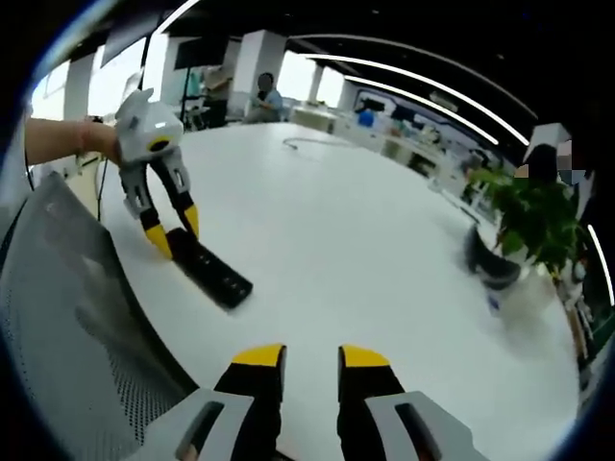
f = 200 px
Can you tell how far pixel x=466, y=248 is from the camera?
~13.8 inches

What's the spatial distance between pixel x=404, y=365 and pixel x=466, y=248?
~12.6 inches

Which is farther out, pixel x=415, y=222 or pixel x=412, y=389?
pixel x=415, y=222

